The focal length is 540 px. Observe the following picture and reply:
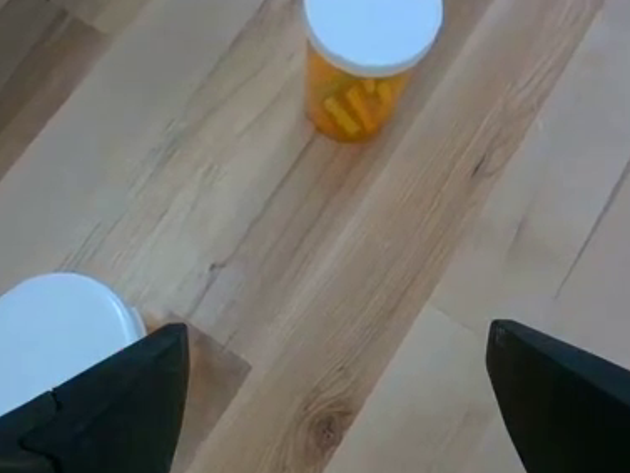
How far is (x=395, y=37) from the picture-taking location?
174 mm

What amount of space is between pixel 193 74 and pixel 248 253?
8.5 cm

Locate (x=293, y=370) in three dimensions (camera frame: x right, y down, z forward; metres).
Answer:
(-0.009, 0.053, 0.212)

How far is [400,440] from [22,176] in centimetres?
18.9

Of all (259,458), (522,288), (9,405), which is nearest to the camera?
(9,405)

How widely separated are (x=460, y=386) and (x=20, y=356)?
0.158 metres

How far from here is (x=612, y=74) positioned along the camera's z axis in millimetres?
252

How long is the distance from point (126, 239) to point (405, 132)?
12.7cm

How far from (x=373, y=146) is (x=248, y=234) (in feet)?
0.218

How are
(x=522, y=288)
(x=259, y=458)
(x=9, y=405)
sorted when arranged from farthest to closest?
1. (x=522, y=288)
2. (x=259, y=458)
3. (x=9, y=405)

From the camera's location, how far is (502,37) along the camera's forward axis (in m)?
0.253

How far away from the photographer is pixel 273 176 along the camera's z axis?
9.08 inches

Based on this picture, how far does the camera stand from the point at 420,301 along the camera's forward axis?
0.222m

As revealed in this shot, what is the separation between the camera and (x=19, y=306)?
0.146 metres

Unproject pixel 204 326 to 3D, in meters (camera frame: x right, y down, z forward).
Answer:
(-0.044, 0.036, 0.214)

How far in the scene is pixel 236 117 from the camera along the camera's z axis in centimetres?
23.6

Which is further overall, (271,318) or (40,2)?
(40,2)

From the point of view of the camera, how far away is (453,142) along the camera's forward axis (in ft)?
0.786

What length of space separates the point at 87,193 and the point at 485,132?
17.3 centimetres

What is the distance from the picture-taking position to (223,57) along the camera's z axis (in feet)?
0.795

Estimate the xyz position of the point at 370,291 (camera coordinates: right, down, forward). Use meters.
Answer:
(0.022, 0.023, 0.221)

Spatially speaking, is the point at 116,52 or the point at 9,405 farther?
the point at 116,52

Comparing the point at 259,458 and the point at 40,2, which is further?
the point at 40,2
